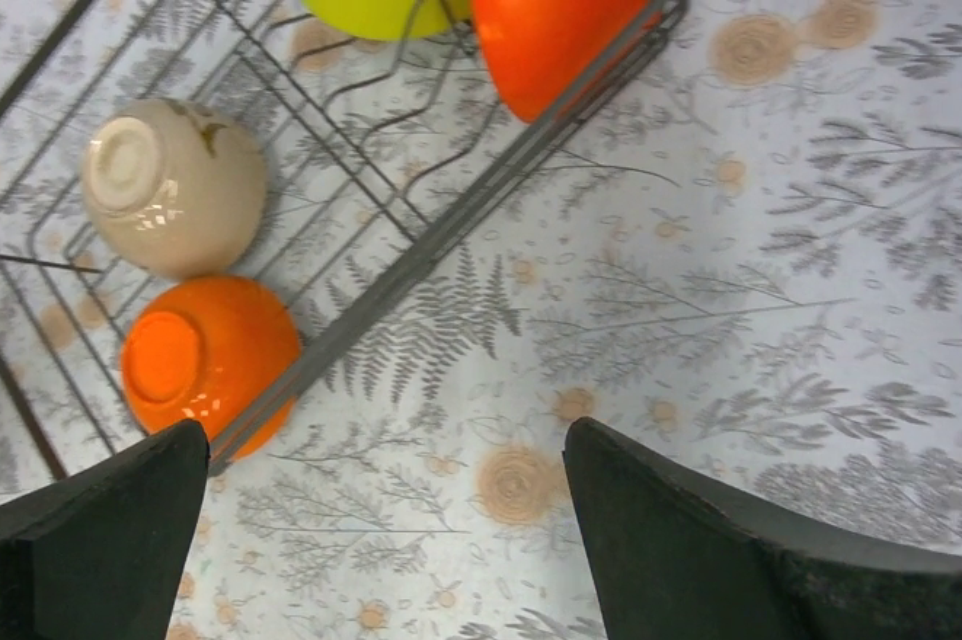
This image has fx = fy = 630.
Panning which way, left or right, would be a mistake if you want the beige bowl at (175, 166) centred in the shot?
right
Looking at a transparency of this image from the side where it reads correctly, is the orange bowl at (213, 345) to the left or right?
left
